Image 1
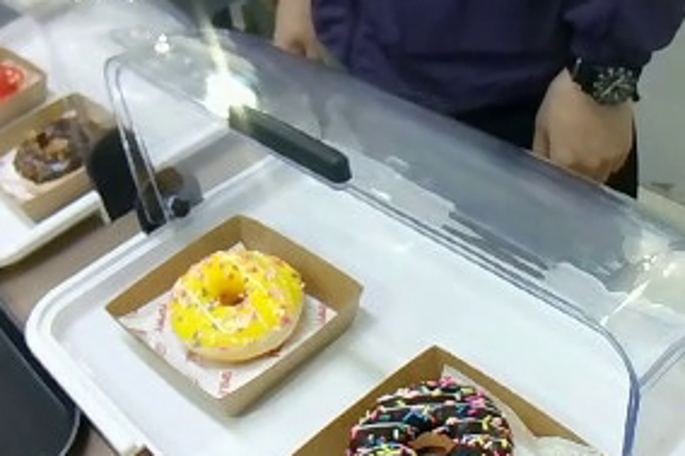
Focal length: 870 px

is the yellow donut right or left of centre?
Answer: left
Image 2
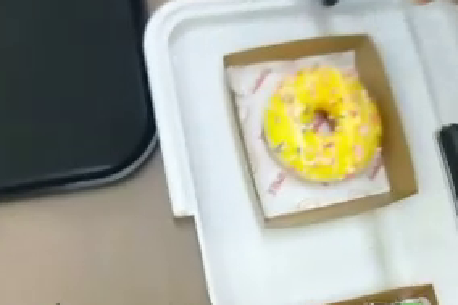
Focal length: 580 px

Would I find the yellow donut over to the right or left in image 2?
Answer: right
